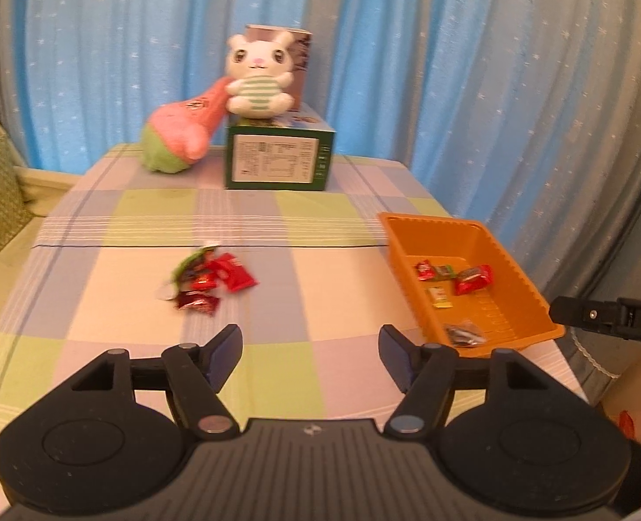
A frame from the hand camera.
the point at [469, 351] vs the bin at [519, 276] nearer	The point at [469, 351]
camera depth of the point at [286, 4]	68.9 cm
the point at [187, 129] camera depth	57.1 cm
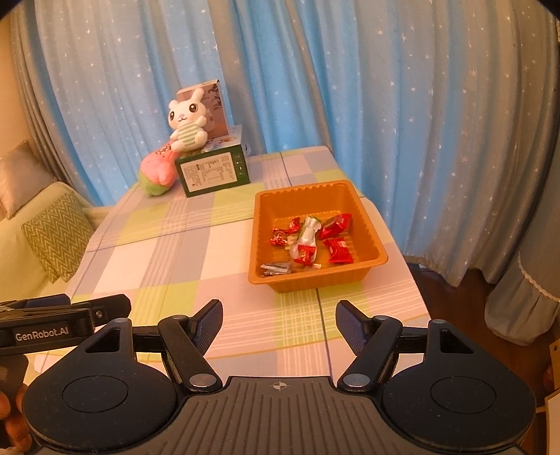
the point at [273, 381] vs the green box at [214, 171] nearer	The point at [273, 381]
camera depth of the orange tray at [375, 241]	41.4 cm
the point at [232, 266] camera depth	52.0 cm
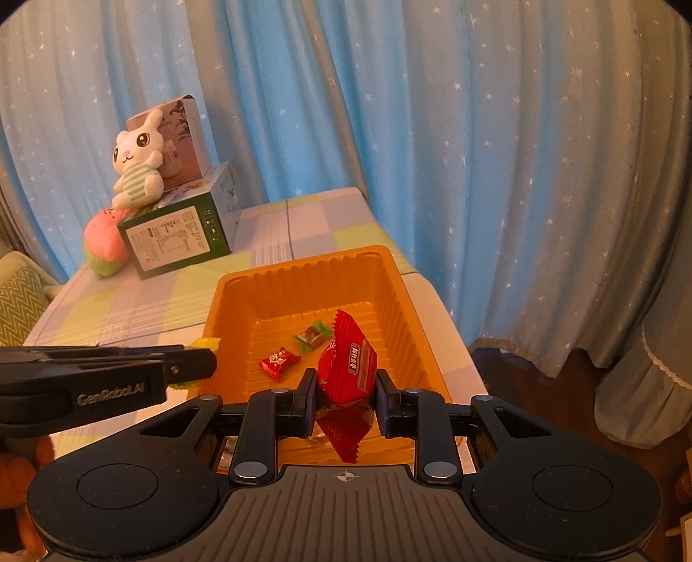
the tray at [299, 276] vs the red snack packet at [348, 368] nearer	The red snack packet
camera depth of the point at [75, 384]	7.8 cm
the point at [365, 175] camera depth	78.6 cm
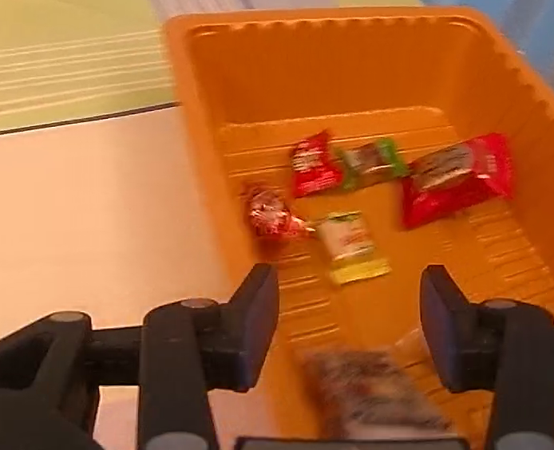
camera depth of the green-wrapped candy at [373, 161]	34.1 cm
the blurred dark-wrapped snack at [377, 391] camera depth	21.4 cm
